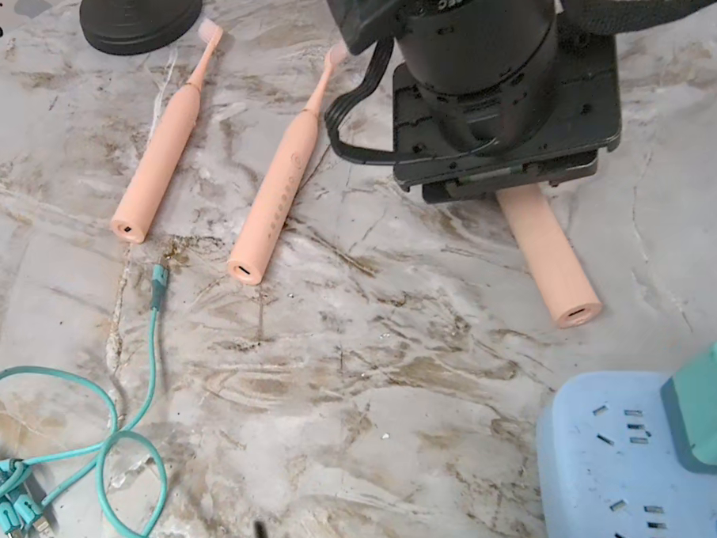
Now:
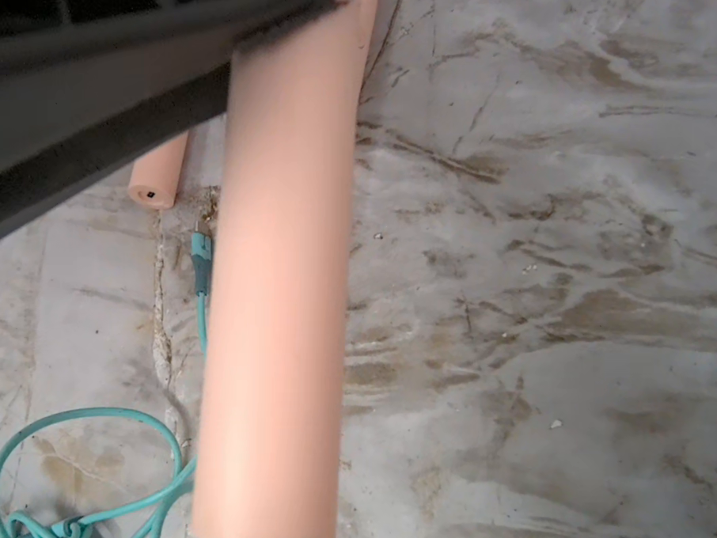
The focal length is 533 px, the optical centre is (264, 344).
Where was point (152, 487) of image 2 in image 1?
[88, 444]
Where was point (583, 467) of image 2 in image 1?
[397, 466]
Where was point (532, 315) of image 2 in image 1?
[381, 365]
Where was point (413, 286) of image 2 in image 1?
[309, 333]
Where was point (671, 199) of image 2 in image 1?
[473, 310]
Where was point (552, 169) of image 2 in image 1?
[408, 276]
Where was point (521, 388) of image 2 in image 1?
[367, 410]
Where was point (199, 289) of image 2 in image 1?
[152, 305]
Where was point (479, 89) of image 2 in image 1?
[372, 215]
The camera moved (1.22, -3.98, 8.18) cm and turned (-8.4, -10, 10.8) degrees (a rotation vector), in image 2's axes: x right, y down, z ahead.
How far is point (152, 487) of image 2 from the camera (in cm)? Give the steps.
In image 1: (88, 444)
Lens distortion: small, but non-square pixels can throw off triangulation
Depth by eye ~ 24.8 cm
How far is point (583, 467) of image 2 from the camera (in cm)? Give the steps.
In image 1: (397, 466)
Lens distortion: small, but non-square pixels can throw off triangulation
Depth by eye ~ 18.8 cm
